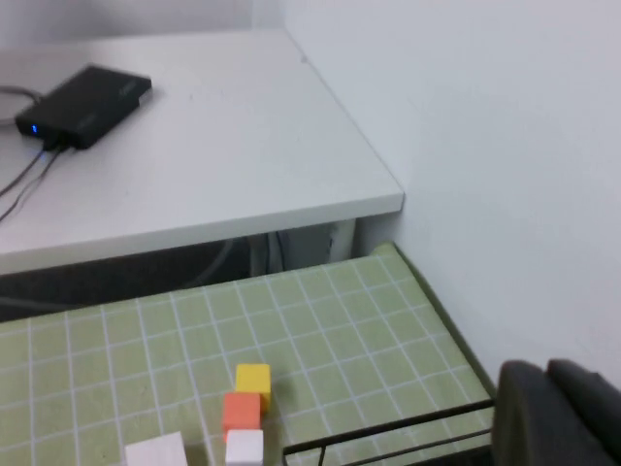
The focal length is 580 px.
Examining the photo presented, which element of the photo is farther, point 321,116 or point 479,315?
point 321,116

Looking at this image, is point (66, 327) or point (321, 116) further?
point (321, 116)

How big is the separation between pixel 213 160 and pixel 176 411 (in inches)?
14.14

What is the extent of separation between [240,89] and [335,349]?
0.495m

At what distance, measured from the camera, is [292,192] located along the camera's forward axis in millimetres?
748

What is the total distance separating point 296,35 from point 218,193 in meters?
0.476

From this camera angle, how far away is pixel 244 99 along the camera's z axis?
2.969 feet

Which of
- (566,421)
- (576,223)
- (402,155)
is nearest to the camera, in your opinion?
(566,421)

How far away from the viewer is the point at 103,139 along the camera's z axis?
0.810 m

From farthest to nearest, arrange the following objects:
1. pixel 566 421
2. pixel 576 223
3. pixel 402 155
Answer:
pixel 402 155
pixel 576 223
pixel 566 421

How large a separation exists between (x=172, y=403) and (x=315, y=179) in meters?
0.353

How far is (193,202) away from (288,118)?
0.235 m

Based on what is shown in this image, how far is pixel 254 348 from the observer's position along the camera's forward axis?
596 millimetres

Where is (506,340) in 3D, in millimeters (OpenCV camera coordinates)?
(213, 104, 609)

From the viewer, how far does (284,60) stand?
100.9cm

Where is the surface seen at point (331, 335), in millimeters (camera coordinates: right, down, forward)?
(31, 100, 614)

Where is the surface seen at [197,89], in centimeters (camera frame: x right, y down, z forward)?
(-16.4, -23.7, 91.9)

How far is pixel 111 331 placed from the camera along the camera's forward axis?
1.968 ft

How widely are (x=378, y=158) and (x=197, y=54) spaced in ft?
1.312

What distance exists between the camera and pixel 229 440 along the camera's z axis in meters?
0.507

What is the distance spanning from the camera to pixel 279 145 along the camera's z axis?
82.1 centimetres

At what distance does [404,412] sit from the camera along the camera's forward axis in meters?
0.555

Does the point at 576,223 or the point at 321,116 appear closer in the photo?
the point at 576,223
